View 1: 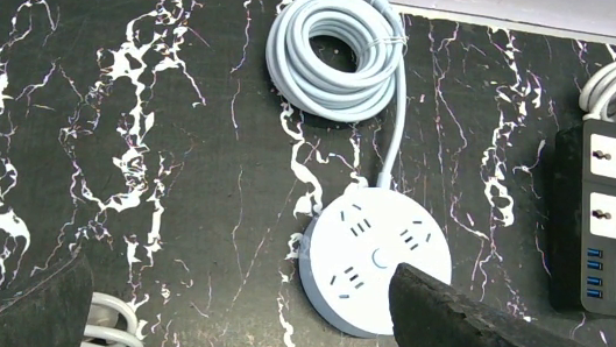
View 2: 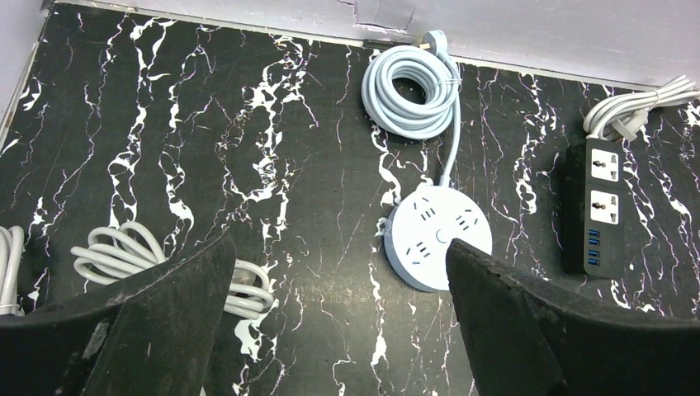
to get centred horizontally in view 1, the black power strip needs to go left.
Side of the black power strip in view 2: right.
